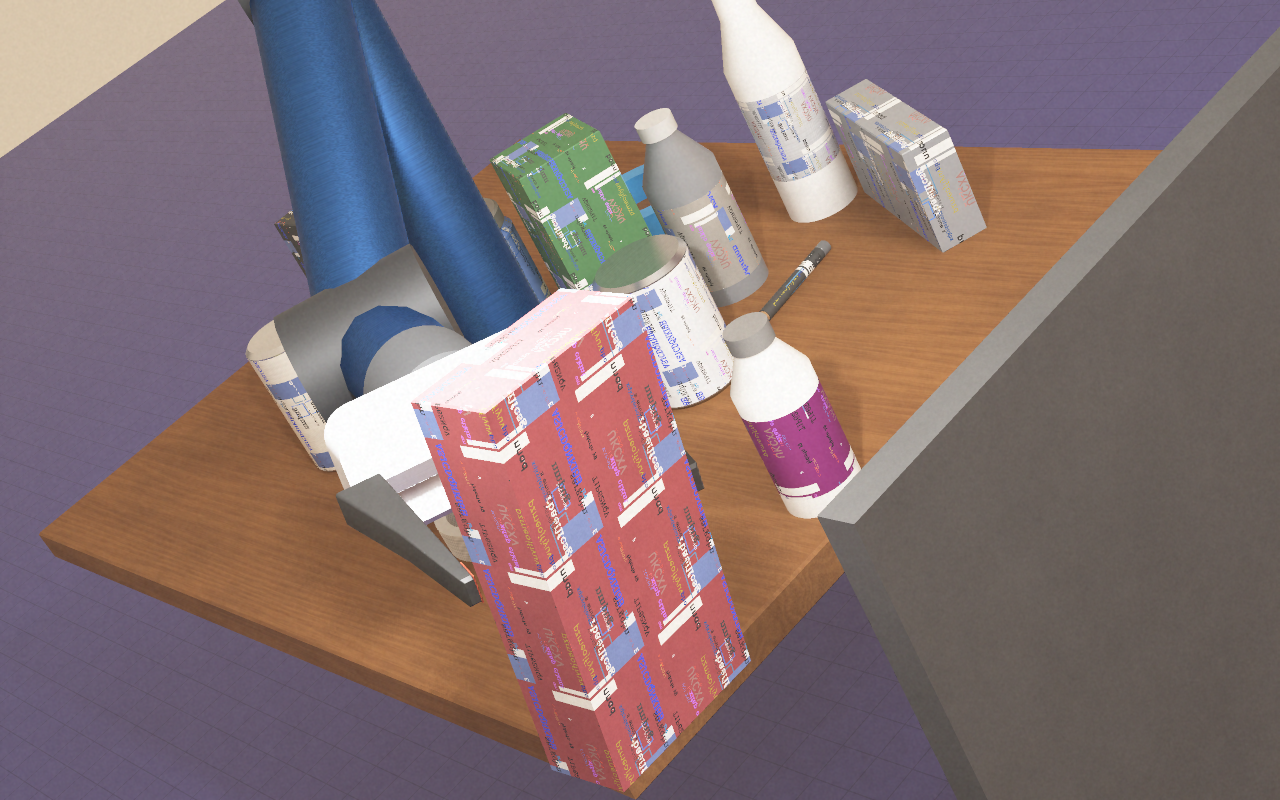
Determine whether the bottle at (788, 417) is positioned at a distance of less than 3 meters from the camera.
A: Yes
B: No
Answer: A
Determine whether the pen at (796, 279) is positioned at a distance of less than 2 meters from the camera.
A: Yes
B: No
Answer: A
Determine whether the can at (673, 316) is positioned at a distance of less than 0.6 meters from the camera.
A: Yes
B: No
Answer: B
